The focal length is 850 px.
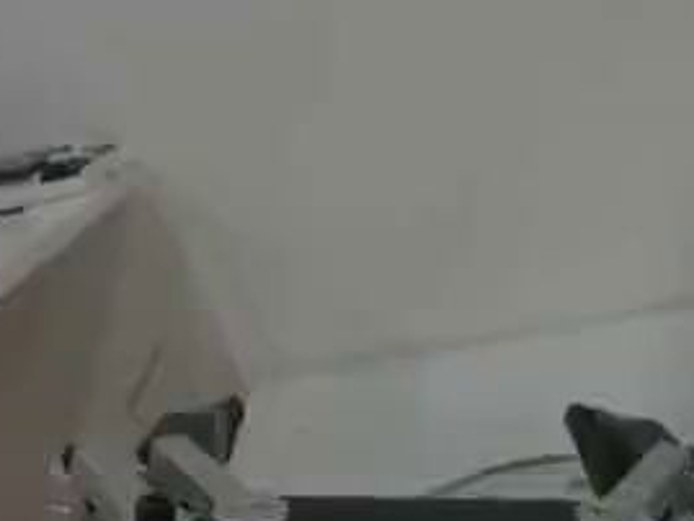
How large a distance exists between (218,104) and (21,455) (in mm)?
404

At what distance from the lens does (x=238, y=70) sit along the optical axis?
27.23 inches

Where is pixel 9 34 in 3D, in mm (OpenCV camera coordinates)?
(-284, -190, 710)

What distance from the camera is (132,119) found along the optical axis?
719mm

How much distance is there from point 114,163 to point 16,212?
9.6cm

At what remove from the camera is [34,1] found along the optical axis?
697 millimetres

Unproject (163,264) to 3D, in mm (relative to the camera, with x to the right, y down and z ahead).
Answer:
(-161, 2, 757)

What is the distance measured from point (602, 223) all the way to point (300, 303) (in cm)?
26.6

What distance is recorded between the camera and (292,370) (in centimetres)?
77.8

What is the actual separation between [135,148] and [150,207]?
0.05 meters

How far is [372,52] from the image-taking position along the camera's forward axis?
2.199 feet

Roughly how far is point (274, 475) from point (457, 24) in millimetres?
368

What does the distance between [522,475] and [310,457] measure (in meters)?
0.17

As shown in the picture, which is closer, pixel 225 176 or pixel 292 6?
pixel 292 6

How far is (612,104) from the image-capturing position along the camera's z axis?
0.66 m

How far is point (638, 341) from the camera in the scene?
0.66 metres

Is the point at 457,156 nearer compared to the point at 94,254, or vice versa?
the point at 457,156

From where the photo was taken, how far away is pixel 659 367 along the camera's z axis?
0.62 metres

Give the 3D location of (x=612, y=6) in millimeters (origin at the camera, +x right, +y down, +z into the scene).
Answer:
(202, -193, 630)

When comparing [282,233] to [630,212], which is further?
[282,233]

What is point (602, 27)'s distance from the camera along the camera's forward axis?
2.088 feet
